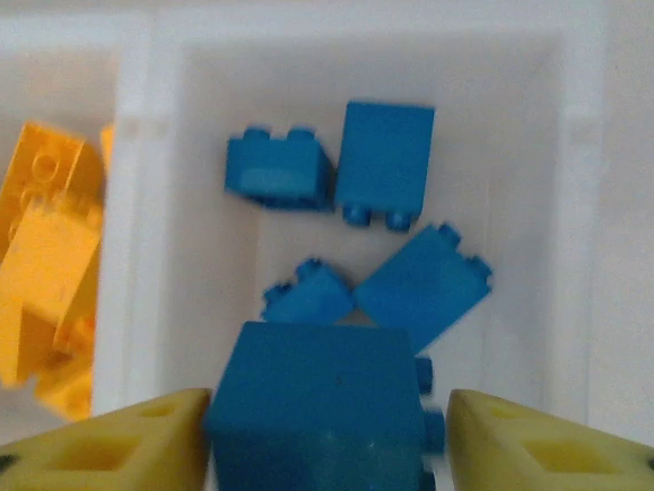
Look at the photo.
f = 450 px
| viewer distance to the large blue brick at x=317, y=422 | 7.5 cm. |
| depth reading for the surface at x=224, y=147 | 15.2 cm. |
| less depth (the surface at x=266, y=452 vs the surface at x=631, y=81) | The surface at x=266, y=452. |
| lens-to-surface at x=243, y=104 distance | 15.5 cm. |
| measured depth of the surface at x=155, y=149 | 12.6 cm. |
